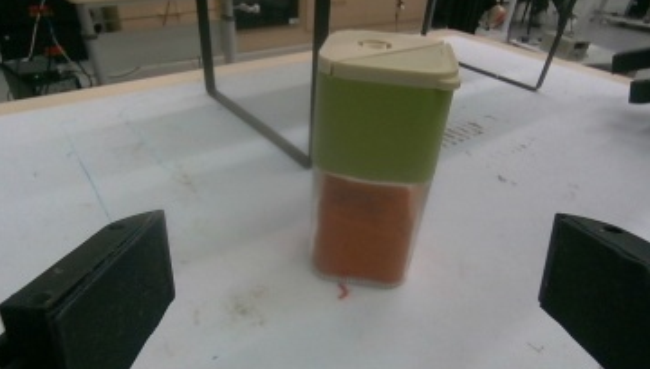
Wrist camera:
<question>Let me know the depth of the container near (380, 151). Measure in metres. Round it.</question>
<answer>0.18 metres</answer>
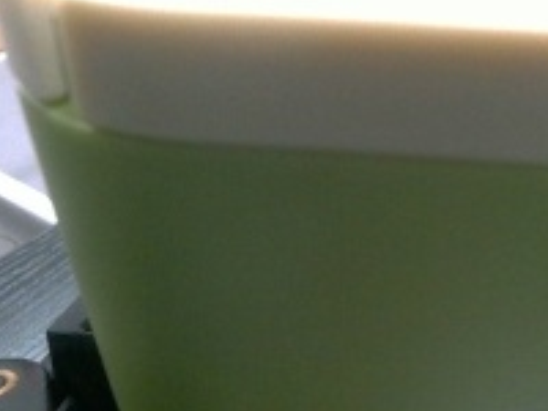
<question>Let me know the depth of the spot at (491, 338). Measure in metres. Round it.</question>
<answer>0.05 metres</answer>
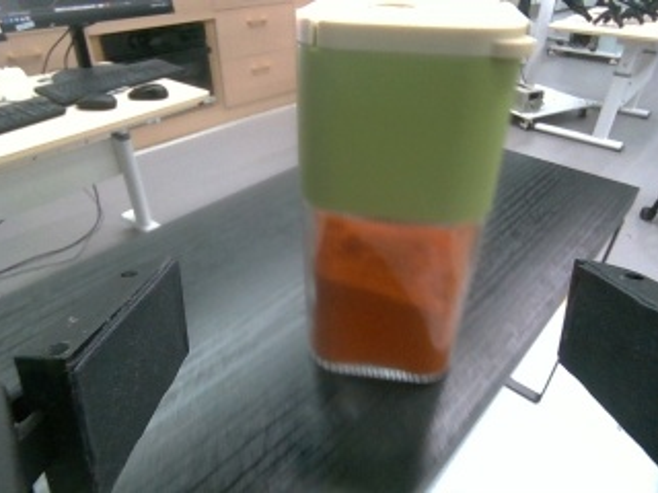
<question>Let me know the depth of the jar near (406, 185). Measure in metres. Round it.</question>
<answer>0.12 metres</answer>
